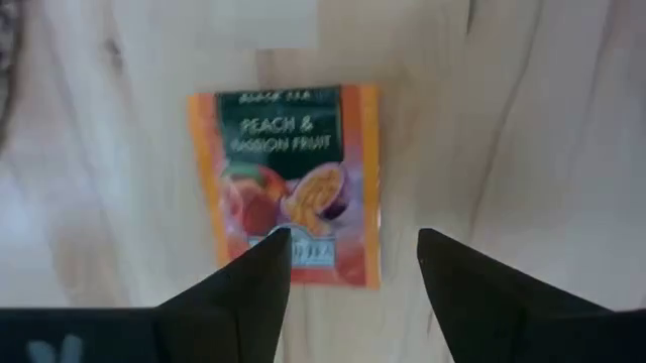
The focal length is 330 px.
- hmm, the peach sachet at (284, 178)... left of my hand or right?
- Left.
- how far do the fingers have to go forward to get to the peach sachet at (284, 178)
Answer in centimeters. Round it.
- 1 centimeter.
